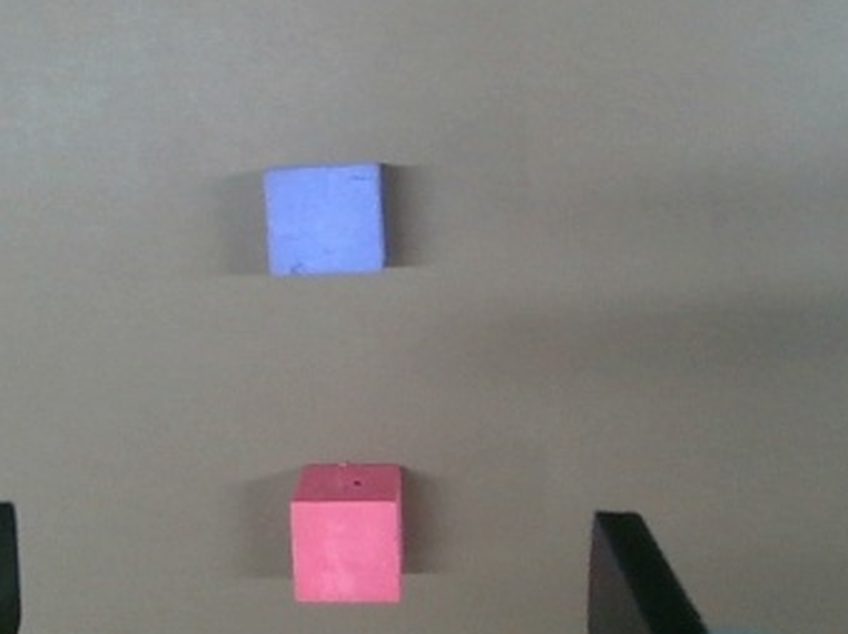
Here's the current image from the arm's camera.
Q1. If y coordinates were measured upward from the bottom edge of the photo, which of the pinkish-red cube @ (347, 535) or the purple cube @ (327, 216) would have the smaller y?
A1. the pinkish-red cube

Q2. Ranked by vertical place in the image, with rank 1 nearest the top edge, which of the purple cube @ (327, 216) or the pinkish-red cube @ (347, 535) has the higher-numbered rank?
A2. the pinkish-red cube

